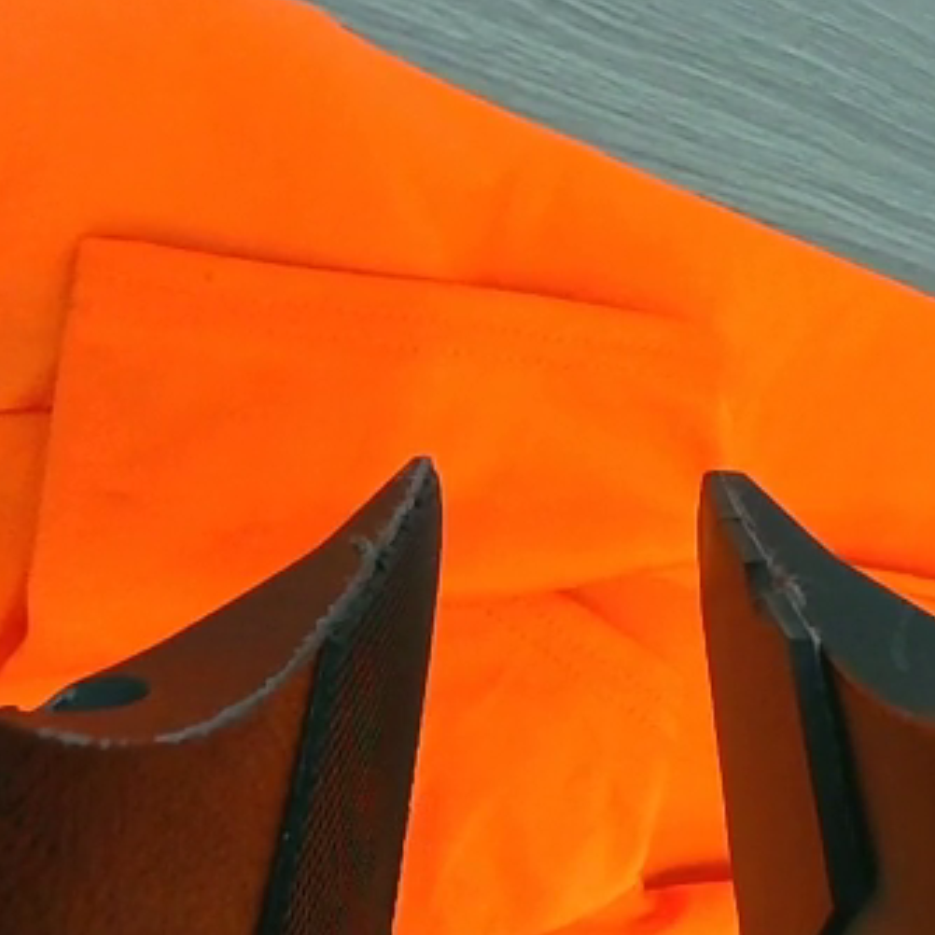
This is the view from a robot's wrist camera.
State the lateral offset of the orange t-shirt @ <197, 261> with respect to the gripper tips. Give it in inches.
Left by 2.9 in
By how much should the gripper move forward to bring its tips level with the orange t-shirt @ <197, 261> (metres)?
0.067 m
